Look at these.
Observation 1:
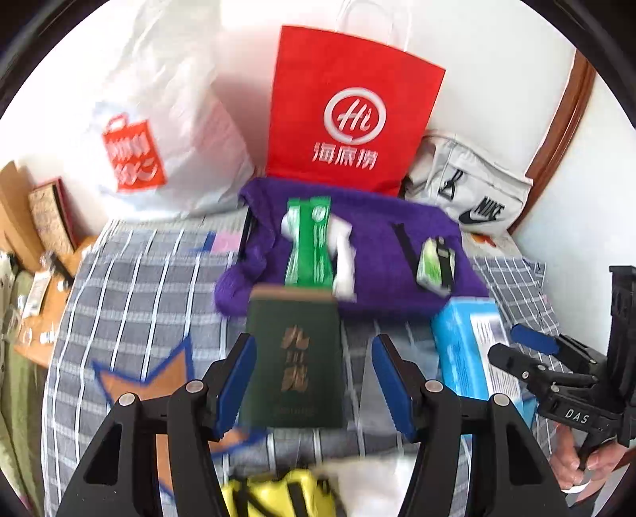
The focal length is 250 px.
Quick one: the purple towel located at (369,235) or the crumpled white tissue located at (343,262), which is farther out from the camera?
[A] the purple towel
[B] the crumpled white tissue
[A] the purple towel
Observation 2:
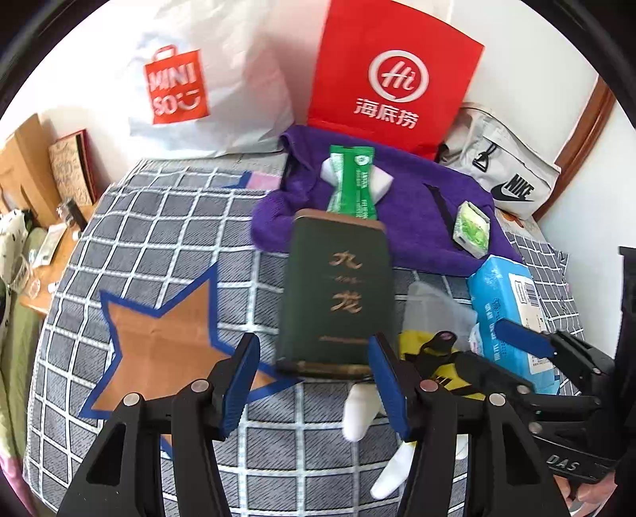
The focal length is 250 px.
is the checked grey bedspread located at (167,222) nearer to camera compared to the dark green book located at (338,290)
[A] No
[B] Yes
[A] No
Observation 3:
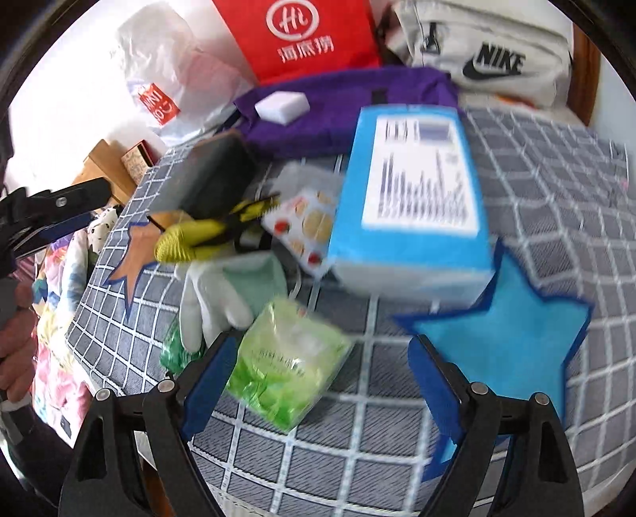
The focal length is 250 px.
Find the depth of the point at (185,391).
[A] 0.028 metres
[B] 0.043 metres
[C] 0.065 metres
[C] 0.065 metres
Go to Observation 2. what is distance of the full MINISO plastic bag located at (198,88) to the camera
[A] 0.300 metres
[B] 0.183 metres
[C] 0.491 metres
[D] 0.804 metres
[B] 0.183 metres
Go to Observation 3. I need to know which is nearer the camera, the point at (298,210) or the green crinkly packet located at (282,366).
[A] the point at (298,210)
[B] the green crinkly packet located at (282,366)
[B] the green crinkly packet located at (282,366)
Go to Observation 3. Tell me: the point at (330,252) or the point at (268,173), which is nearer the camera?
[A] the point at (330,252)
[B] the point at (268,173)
[A] the point at (330,252)
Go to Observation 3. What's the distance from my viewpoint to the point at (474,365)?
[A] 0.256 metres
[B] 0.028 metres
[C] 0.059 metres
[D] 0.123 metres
[D] 0.123 metres
